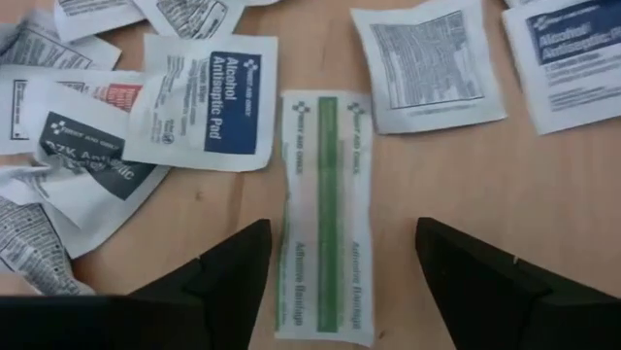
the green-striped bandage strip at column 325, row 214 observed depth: 110 mm
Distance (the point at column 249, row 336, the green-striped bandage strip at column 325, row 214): 45 mm
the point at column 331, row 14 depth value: 120 mm
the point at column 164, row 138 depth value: 110 mm
